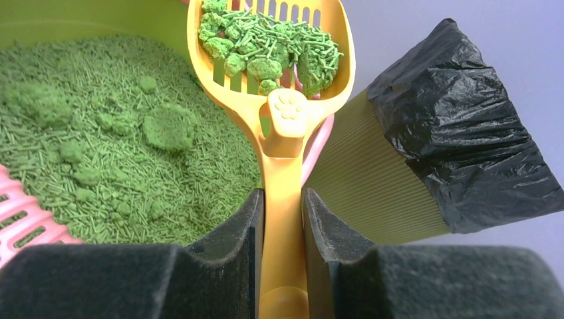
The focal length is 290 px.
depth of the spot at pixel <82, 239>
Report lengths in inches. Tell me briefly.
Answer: Approximately 8.7 inches.
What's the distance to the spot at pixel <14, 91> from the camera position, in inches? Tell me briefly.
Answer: Estimated at 8.4 inches.
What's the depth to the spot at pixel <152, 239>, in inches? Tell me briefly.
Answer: Somewhere near 10.1 inches.
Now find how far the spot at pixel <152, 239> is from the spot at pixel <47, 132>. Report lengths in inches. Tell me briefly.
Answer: Roughly 4.8 inches in a straight line.
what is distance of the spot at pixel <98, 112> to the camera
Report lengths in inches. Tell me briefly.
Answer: The spot at pixel <98, 112> sits about 10.6 inches away.
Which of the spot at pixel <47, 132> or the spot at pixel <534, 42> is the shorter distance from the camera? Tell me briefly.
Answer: The spot at pixel <47, 132> is closest.
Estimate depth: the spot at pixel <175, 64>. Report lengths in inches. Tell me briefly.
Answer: Approximately 14.5 inches.
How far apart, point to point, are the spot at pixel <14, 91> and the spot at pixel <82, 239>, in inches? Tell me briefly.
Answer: It's about 4.8 inches.
